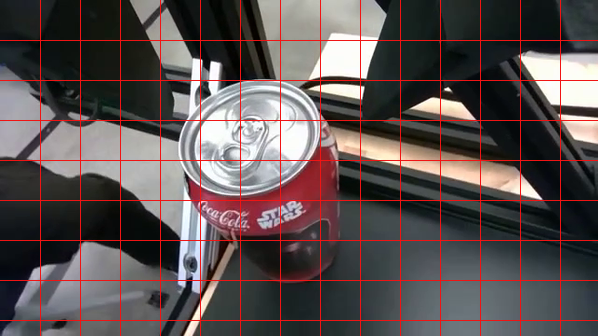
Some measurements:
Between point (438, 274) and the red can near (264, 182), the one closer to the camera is the red can near (264, 182).
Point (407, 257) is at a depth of 8 inches.
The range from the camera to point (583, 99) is 10 inches.
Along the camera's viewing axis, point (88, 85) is 3 inches out.
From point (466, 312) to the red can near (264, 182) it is 6 inches.
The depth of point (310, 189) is 4 inches.
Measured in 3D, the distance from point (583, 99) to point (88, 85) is 14 inches.
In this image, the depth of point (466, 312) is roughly 7 inches.
